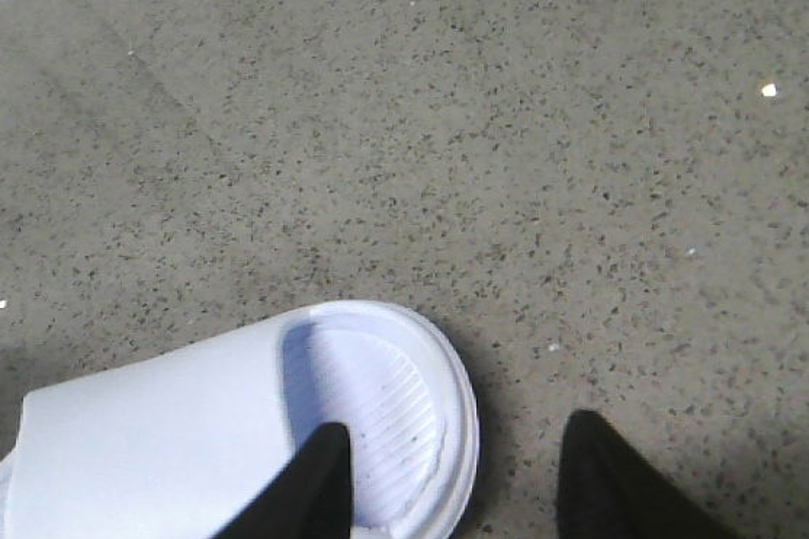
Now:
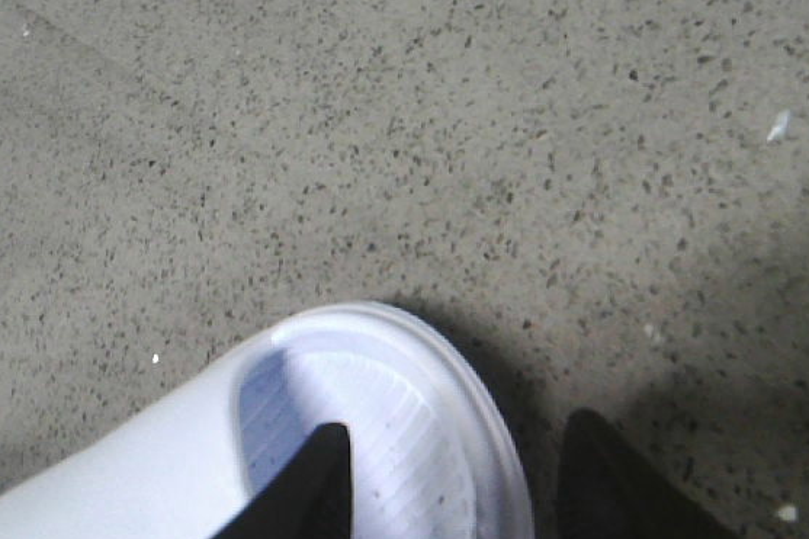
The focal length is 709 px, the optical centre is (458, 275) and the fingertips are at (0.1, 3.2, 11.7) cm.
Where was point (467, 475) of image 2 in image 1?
[438, 423]
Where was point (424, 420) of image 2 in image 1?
[414, 384]
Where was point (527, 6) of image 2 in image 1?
[543, 134]
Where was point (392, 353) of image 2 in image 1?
[404, 334]
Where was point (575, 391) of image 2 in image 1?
[521, 395]
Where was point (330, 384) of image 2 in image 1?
[346, 352]
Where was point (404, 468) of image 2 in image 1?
[389, 418]
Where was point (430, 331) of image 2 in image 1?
[430, 328]
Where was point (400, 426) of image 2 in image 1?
[393, 388]
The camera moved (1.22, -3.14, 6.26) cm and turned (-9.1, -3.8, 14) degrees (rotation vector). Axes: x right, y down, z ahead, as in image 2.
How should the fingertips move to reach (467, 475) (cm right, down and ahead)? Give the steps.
Match in image 1: (438, 423)
Lens distortion: small
With the camera's turn undone = (438, 423) rotated by (9.1, 3.8, -14) degrees = (507, 304)
Shift in y = 304 - 475 = -171 px
Pixels from centre = 304 - 275 = 29 px
Depth = (focal length * move down - pixels from centre * move ahead) / shift = (709 * (-3.14) - 29 * 6.26) / (-171) = (-2226.26 - 181.54) / (-171) = -2407.8 / (-171) = 14.1 cm
Right of the camera = (x - centre x) * depth / focal length = (467 - 458) * 14.1 / 709 = 0.2 cm
Down from the camera = (y - centre y) * depth / focal length = (475 - 275) * 14.1 / 709 = 4.0 cm
From the fingertips = (right, down, depth) - fingertips = (0.2, 4.0, 14.1) - (0.1, 3.2, 11.7) = (0.1, 0.8, 2.4) cm
Between the fingers? no
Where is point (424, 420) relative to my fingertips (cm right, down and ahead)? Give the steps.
Match in image 1: (414, 384)
Lens distortion: small
With the camera's turn undone = (414, 384) rotated by (9.1, 3.8, -14) degrees = (475, 273)
Shift in y = 273 - 420 = -147 px
Pixels from centre = 273 - 275 = -2 px
Depth = (focal length * move down - pixels from centre * move ahead) / shift = (709 * (-3.14) - (-2) * 6.26) / (-147) = (-2226.26 - (-12.52)) / (-147) = -2213.74 / (-147) = 15.1 cm
Right of the camera = (x - centre x) * depth / focal length = (424 - 458) * 15.1 / 709 = -0.7 cm
Down from the camera = (y - centre y) * depth / focal length = (420 - 275) * 15.1 / 709 = 3.1 cm
From the fingertips = (right, down, depth) - fingertips = (-0.7, 3.1, 15.1) - (0.1, 3.2, 11.7) = (-0.8, -0.1, 3.4) cm
Between the fingers? no
